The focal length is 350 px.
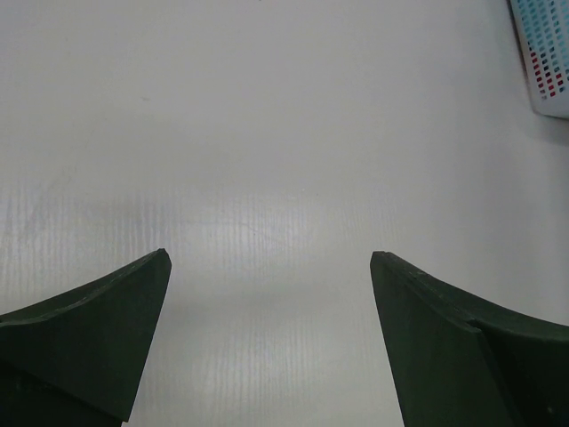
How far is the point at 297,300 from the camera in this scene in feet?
0.915

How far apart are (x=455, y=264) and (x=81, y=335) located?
385 millimetres

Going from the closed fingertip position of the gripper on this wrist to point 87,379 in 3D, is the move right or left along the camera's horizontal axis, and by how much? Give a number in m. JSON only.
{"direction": "left", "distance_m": 0.044}

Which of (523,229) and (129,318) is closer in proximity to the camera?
(129,318)

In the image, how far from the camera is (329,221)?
308 mm

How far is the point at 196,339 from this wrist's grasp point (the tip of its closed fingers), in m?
0.120

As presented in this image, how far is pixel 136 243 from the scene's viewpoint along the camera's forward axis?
0.747 feet

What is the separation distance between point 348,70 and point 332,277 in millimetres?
212

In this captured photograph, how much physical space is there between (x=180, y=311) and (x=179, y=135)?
0.125m

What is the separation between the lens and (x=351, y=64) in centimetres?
36.0

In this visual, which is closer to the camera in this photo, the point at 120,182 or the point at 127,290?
the point at 127,290

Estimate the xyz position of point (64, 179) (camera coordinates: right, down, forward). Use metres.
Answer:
(-0.138, -0.024, 0.214)

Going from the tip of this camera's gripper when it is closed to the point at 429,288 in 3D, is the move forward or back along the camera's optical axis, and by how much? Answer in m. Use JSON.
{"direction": "back", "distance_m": 0.049}

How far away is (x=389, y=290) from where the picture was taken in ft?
0.411

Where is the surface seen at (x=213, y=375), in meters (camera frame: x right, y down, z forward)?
(-0.050, 0.108, 0.237)

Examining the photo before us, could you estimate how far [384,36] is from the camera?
1.305 feet

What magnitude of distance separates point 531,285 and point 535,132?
252mm

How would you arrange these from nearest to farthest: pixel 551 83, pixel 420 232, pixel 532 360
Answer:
pixel 532 360
pixel 420 232
pixel 551 83

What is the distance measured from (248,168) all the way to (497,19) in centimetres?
54.1

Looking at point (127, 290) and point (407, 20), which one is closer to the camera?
point (127, 290)

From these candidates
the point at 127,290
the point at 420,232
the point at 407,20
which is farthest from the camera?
the point at 407,20

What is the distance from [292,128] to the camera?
12.08 inches

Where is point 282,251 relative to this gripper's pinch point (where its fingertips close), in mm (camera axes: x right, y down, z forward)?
(3, 8, 131)

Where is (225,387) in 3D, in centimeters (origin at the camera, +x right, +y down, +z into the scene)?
(-4.2, 11.7, 23.9)

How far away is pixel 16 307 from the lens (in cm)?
19.1

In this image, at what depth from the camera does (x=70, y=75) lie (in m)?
0.226

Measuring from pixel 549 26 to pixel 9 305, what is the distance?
71.8 cm
